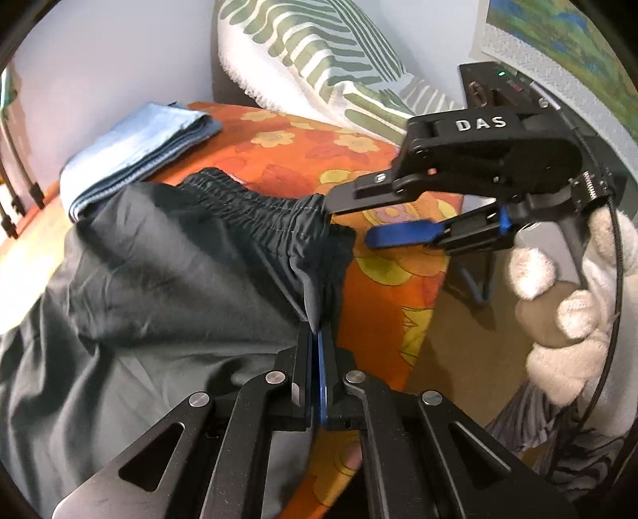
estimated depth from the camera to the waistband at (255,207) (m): 0.179
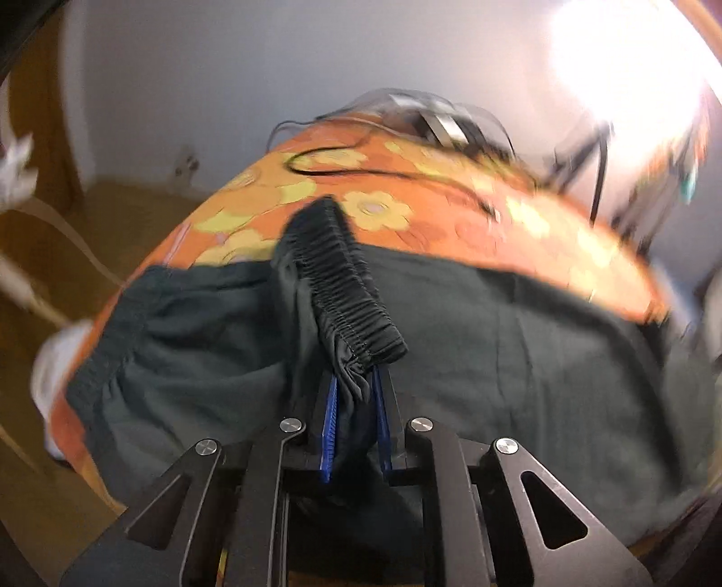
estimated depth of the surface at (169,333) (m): 0.118
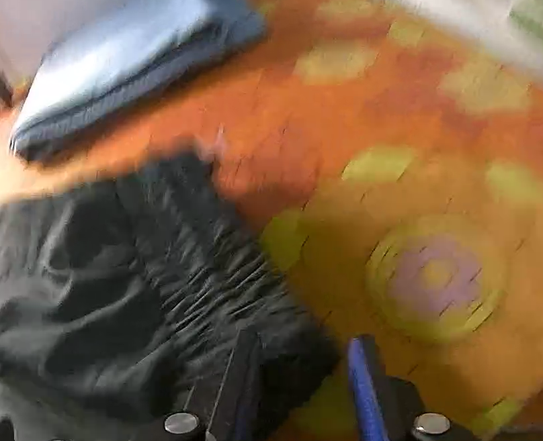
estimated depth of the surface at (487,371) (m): 0.149
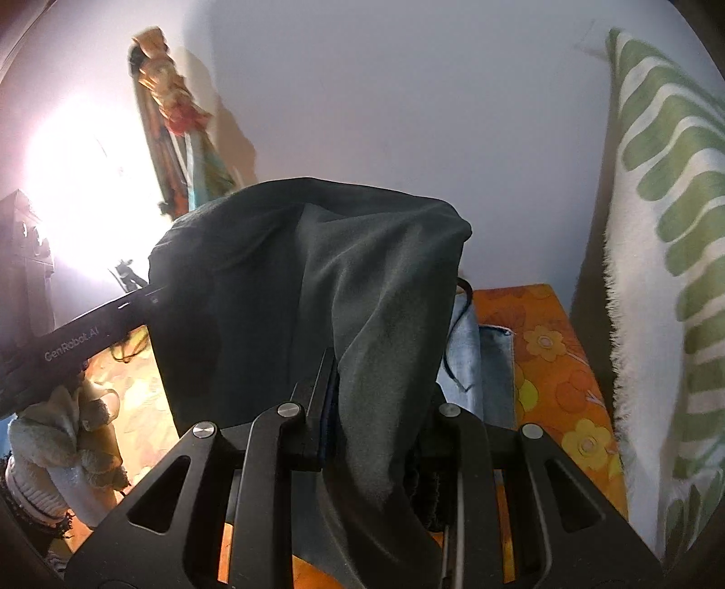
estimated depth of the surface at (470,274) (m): 0.413
